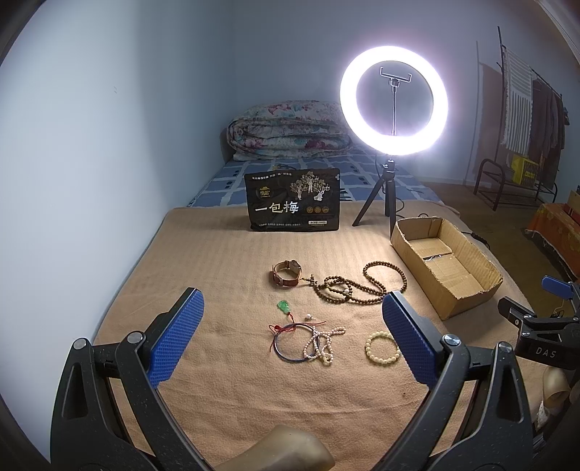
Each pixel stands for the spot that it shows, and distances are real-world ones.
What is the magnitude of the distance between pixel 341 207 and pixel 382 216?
13.0 centimetres

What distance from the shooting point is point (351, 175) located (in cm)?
98.3

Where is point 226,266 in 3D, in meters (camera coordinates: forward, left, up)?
(0.473, 0.142, -0.084)

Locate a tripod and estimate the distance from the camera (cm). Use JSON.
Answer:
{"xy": [393, 105], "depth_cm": 40.9}

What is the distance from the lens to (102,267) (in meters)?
0.356

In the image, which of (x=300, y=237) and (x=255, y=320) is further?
(x=300, y=237)

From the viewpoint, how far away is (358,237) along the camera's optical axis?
0.553 meters

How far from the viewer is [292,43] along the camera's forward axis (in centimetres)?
120.5

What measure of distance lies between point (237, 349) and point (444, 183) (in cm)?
226.7

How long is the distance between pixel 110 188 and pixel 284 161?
36.14 inches

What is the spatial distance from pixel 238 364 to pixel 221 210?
1.638ft

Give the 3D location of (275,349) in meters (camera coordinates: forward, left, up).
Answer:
(0.307, 0.024, -0.187)

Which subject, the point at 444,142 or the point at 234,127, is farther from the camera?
the point at 444,142

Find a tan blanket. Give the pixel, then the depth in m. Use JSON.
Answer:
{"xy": [224, 260], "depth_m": 0.489}

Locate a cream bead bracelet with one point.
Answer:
(381,347)

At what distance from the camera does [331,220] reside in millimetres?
571

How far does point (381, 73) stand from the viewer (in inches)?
14.43

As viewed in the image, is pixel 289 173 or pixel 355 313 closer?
pixel 355 313

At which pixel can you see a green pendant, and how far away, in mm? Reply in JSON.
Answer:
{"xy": [283, 306], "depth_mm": 381}

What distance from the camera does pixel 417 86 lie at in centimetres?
35.9

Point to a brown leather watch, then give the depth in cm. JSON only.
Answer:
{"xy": [286, 275], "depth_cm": 45.1}

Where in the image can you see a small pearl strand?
(321, 343)

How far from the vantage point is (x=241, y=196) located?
31.56 inches
